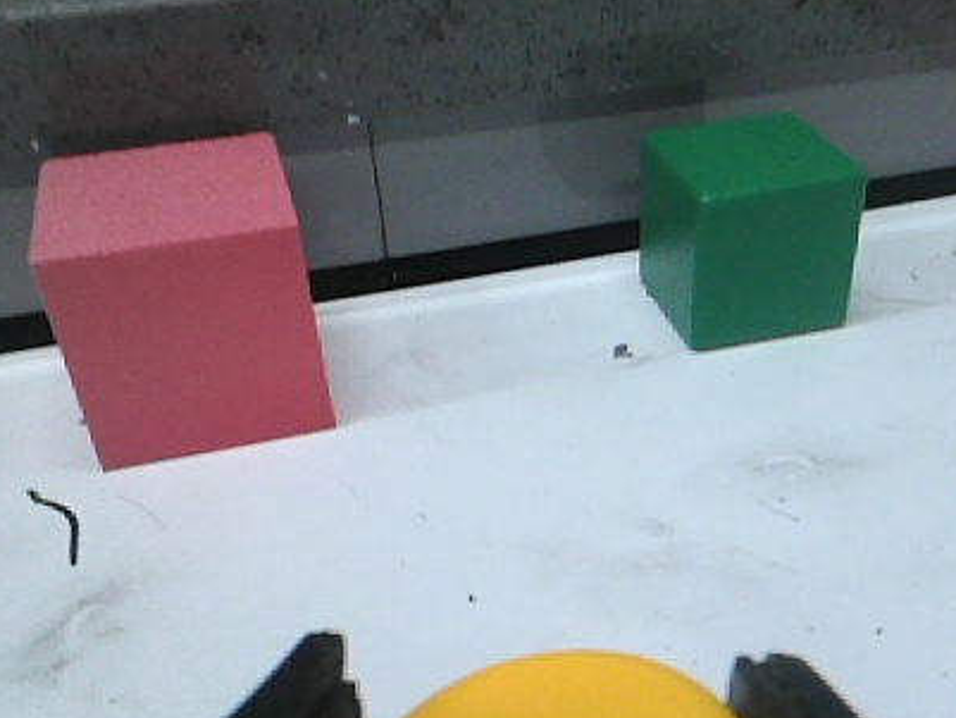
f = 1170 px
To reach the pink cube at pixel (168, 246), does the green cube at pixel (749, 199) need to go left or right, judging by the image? left
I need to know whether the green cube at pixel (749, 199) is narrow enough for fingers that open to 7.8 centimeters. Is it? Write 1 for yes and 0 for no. 1
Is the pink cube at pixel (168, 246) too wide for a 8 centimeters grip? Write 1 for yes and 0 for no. 0
